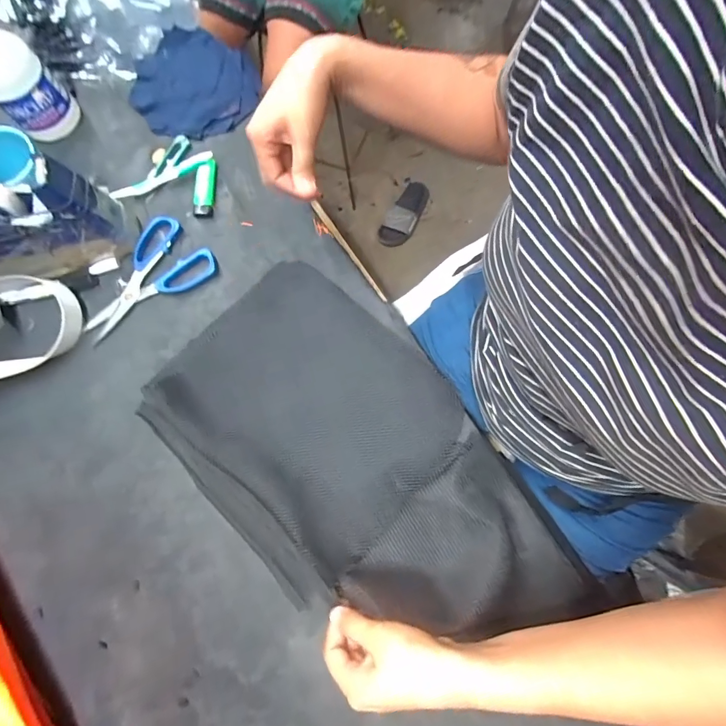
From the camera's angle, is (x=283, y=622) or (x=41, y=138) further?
(x=41, y=138)

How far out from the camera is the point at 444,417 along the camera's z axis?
41.3 cm

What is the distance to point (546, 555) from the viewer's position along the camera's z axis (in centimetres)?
37.4

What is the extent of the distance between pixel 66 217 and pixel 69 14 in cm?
35.8

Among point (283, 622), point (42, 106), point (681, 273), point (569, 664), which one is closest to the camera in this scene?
point (681, 273)

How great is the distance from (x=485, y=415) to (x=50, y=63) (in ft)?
2.476

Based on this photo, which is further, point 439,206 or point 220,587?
point 439,206

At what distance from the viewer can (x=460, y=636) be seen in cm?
33.6

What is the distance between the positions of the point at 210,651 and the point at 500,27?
2.158 meters

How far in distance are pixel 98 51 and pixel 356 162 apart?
85.0 cm

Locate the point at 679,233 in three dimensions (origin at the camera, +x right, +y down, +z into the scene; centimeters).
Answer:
(14.8, -6.1, 17.9)

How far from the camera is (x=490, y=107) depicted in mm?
357

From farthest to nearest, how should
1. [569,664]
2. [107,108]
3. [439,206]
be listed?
1. [439,206]
2. [107,108]
3. [569,664]

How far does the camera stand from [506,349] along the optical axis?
1.122 ft

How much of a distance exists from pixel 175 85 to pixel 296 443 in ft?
1.694

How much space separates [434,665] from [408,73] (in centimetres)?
48.1

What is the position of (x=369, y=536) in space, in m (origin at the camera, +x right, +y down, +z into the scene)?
(0.007, 0.172, 0.380)

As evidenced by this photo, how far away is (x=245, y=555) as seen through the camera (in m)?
0.392

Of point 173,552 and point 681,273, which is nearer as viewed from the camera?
point 681,273

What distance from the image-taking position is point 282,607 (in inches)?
14.73

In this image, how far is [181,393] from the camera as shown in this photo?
0.411m

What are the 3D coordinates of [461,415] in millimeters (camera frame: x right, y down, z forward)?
(106, 56, 411)

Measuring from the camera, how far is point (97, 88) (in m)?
0.543
